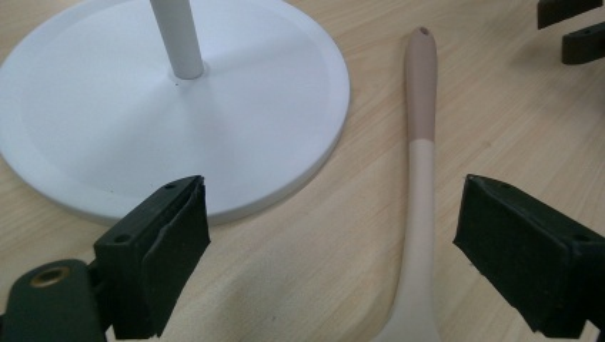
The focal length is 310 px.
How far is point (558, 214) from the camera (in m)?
0.070
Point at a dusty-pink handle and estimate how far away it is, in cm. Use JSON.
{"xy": [421, 53], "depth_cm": 22.6}
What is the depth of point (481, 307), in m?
0.145
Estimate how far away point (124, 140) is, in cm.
16.1
